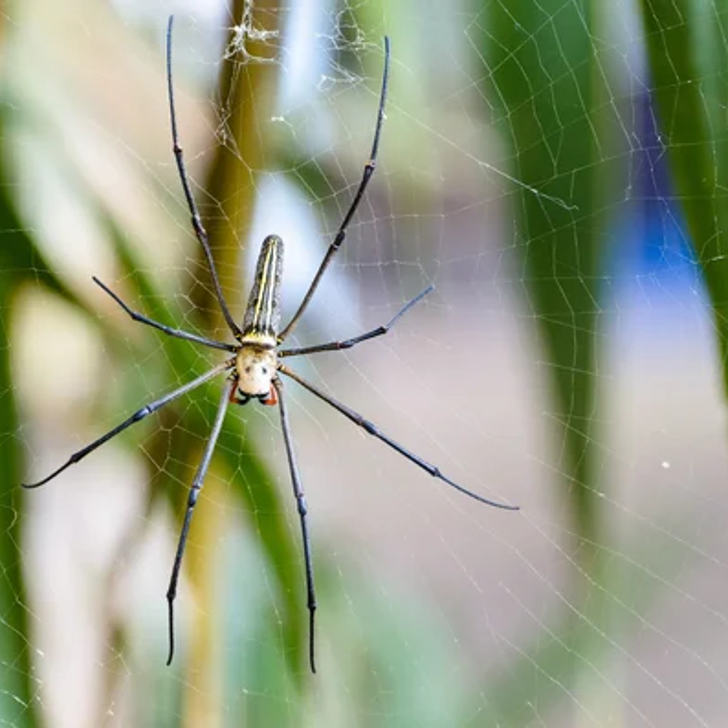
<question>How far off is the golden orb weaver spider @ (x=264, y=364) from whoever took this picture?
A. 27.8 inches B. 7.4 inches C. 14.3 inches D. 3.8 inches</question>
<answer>C</answer>
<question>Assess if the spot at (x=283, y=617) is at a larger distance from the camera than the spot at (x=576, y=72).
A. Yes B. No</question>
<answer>A</answer>
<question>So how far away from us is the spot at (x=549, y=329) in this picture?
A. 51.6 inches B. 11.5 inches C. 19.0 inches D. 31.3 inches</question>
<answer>B</answer>
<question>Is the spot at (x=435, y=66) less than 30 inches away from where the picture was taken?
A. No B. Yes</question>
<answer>B</answer>
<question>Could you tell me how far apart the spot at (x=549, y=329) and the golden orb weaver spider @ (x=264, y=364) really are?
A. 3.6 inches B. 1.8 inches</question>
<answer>A</answer>
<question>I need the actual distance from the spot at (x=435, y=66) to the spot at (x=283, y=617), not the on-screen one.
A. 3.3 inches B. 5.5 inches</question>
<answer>B</answer>
